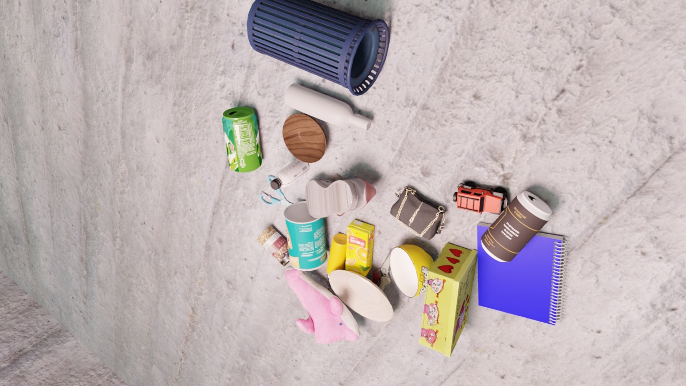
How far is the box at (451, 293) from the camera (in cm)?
107.2
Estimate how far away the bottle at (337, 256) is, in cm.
125.5
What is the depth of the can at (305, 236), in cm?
123.1
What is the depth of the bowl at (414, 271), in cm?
110.2
